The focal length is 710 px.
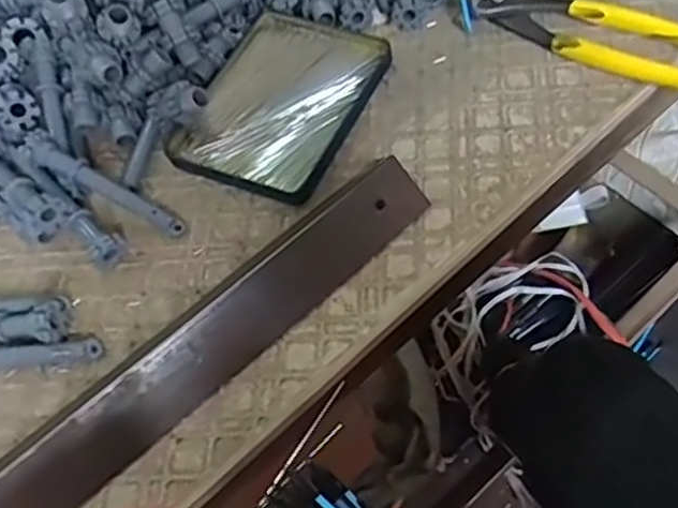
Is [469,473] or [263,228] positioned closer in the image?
[263,228]

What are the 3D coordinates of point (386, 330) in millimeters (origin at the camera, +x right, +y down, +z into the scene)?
(26, 40, 364)

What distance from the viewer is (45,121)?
17.65 inches

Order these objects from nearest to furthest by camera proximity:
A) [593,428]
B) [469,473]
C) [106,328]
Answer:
[106,328]
[593,428]
[469,473]

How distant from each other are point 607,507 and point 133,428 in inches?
13.67

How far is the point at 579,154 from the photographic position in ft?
1.316

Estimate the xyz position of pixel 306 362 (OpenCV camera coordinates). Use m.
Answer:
(-0.015, 0.056, 0.362)

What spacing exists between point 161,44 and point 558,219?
83.1 centimetres

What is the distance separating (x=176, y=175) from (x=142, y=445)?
16.9cm

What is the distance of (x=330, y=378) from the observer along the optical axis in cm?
35.5

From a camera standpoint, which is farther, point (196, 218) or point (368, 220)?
point (196, 218)

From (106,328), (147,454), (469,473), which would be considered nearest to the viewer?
(147,454)

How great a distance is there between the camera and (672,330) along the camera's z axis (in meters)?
1.135

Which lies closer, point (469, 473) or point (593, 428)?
point (593, 428)

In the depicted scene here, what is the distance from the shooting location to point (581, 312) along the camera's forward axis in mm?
1055

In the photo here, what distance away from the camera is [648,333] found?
43.78 inches

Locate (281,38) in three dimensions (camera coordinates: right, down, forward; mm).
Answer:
(-36, -144, 492)

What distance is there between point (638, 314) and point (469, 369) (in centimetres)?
27.3

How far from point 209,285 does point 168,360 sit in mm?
57

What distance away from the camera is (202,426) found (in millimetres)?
357

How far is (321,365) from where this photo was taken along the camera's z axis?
35.9 cm

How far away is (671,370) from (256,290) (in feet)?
3.171

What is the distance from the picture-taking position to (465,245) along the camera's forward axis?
38.0cm
